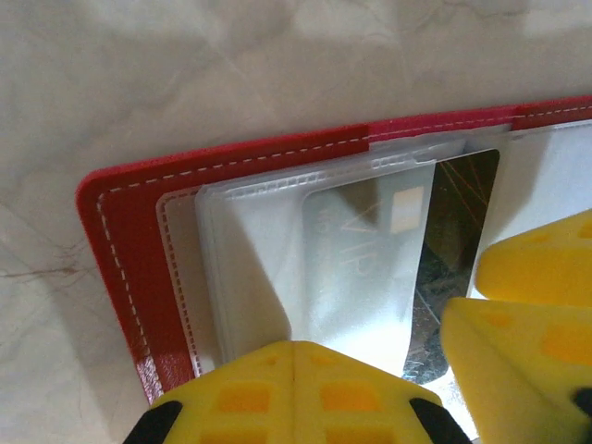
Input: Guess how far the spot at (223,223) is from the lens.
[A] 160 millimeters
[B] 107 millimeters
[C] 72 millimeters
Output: C
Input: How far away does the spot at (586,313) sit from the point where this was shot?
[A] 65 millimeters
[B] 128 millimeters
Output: A
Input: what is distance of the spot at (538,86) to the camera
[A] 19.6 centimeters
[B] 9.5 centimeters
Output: B
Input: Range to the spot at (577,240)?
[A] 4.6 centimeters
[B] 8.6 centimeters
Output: B
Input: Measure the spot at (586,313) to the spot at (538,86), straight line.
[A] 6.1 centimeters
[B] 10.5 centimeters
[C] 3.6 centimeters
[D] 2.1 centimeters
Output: A
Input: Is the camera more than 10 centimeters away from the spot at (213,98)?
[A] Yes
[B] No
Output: B
